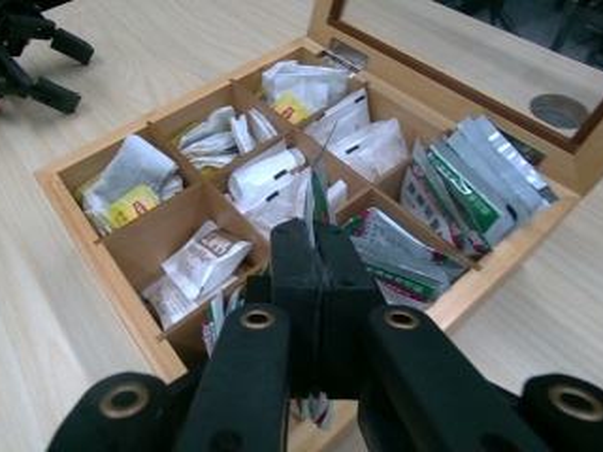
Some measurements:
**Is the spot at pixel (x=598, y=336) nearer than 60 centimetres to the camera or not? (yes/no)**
yes

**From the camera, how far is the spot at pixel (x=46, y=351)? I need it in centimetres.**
I'd estimate 25.3 centimetres.

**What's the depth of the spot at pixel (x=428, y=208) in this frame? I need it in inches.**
Roughly 9.3 inches from the viewpoint.

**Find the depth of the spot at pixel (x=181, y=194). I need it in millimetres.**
Looks like 235 millimetres.

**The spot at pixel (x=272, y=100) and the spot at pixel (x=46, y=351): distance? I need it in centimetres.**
It comes to 23.2 centimetres.

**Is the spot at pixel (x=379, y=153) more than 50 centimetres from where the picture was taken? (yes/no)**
no

